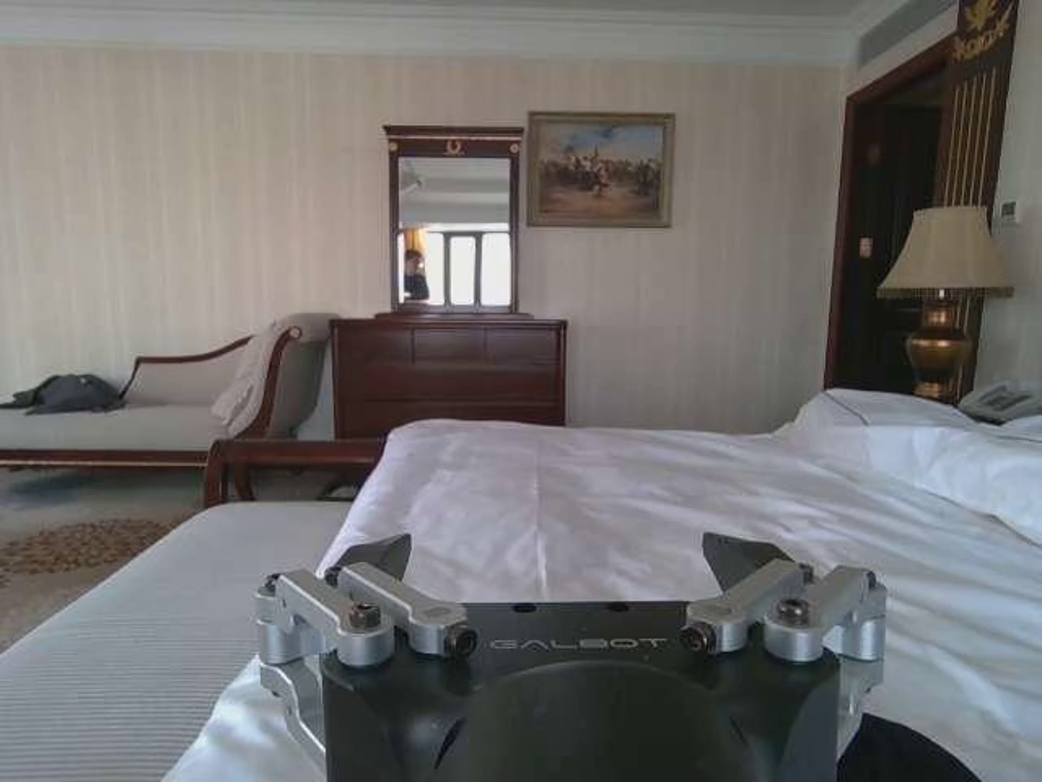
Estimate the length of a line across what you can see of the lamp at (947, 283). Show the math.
Real size ≈ 58.1 cm
Opposite edges: (910, 361), (984, 210)
Apparent size = √((984 - 910)² + (361 - 210)²) = 168 px
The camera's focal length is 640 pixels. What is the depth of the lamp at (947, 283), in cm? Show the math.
Depth = focal length · real size / apparent size = 640 · 58.1 / 168 = 221.3 cm
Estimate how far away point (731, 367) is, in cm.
370.4
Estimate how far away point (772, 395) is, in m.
3.734
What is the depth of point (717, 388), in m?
3.718
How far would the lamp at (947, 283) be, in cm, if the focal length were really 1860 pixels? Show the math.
Depth = focal length · real size / apparent size = 1860 · 58.1 / 168 = 643.2 cm
